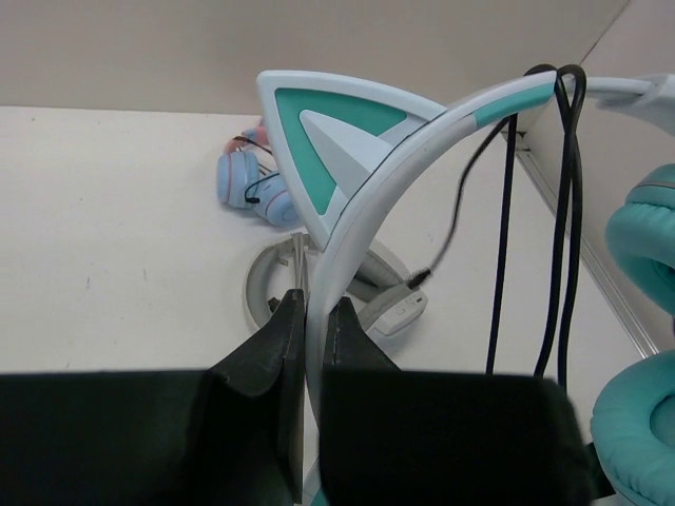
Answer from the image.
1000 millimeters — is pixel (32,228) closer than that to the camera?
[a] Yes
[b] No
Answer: [a]
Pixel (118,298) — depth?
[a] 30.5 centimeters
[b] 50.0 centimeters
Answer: [b]
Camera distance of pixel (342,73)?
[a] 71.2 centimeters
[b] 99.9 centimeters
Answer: [a]
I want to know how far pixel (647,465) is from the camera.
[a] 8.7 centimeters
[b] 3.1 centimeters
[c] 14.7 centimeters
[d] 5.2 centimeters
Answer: [c]
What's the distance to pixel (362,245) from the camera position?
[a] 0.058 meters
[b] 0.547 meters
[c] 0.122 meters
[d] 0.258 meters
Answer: [c]
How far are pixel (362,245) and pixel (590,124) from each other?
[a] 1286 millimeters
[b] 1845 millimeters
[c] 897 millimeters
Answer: [c]
